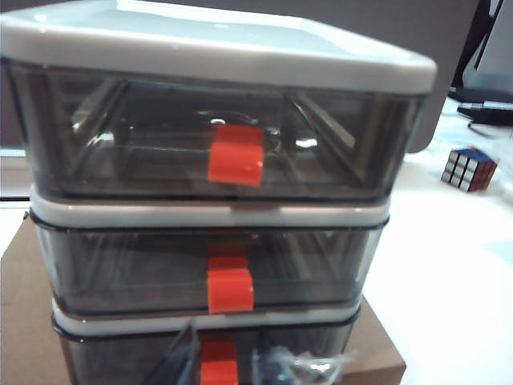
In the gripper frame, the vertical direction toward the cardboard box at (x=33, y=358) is down.
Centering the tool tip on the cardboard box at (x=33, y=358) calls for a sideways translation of 11.0 centimetres left.
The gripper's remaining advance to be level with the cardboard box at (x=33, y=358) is 5.7 centimetres.
